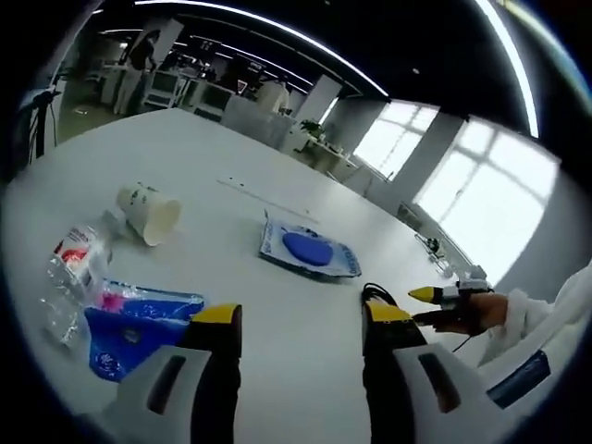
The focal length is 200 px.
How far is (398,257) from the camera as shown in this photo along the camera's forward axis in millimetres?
680

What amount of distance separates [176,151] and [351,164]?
3.237 m

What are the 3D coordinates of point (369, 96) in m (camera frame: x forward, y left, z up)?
(4.577, -1.920, 3.540)

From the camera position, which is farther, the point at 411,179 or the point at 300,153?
the point at 300,153

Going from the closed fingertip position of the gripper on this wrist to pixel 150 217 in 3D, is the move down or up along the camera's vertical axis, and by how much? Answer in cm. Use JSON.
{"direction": "up", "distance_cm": 5.3}

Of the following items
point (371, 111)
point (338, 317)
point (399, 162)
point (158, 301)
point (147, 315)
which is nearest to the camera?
point (147, 315)

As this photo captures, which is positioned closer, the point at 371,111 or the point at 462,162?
the point at 462,162

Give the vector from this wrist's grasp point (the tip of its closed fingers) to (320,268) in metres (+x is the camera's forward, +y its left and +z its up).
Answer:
(0.221, -0.035, -0.038)

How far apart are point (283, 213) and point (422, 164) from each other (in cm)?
294.8

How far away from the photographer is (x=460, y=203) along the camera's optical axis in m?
1.898

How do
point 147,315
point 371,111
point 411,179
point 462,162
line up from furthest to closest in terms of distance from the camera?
1. point 371,111
2. point 411,179
3. point 462,162
4. point 147,315

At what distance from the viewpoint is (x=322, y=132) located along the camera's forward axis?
340.9 centimetres

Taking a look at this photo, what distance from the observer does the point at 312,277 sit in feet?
1.098

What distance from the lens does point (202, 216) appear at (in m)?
0.301

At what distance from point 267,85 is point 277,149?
179.4 centimetres

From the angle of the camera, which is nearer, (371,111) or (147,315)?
(147,315)

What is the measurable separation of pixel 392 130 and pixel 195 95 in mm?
4558

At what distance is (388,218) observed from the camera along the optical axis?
3.861ft

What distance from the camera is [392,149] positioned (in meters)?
3.314

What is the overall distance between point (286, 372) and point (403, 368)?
0.590 ft

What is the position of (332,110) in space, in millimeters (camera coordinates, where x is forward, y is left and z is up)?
(5872, -1013, 3720)

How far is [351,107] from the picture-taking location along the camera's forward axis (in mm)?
5229

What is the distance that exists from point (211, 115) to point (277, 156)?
1.786 meters

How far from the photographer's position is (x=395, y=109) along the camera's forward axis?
352.3 cm

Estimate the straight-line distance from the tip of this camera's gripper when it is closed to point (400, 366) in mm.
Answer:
85

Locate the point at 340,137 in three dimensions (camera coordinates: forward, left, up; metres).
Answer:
(5.204, -1.095, 2.369)

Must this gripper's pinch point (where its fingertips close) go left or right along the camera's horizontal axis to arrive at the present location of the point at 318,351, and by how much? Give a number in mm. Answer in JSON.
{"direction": "right", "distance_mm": 24}
